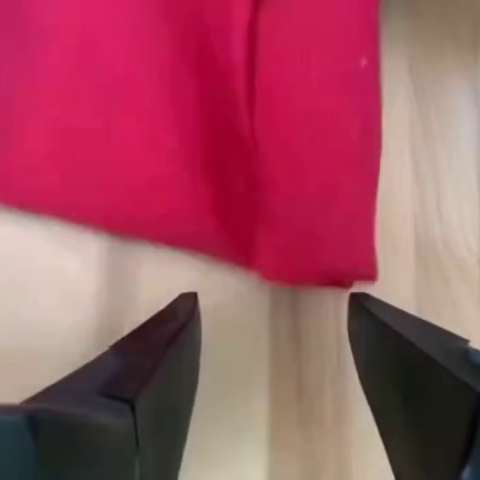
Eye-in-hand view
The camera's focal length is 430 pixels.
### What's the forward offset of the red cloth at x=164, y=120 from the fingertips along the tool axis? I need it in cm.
4.3 centimeters

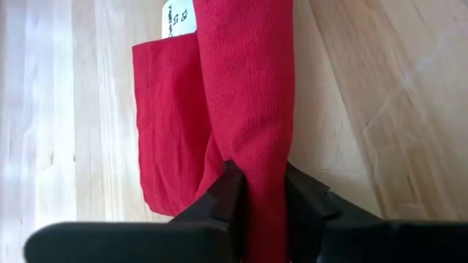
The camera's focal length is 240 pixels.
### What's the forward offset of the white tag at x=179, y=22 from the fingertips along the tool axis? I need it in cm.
6.6 centimeters

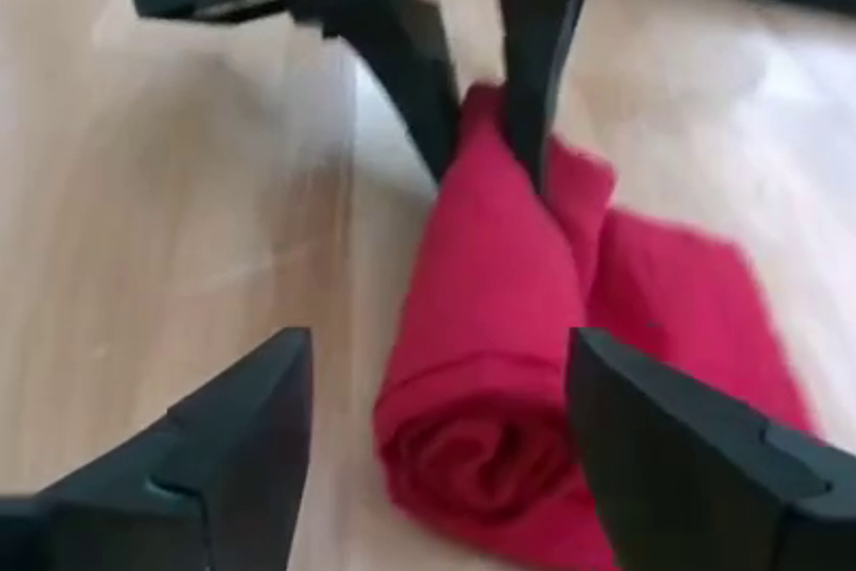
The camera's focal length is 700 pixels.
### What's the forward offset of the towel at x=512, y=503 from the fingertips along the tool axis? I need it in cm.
1.6 centimeters

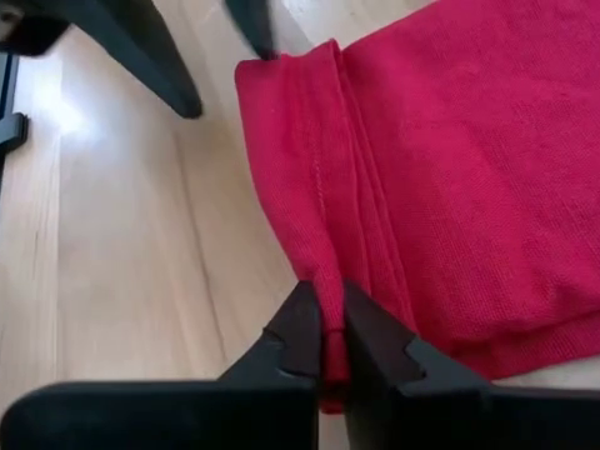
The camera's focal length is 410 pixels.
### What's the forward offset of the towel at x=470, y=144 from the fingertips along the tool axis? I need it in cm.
2.3 centimeters

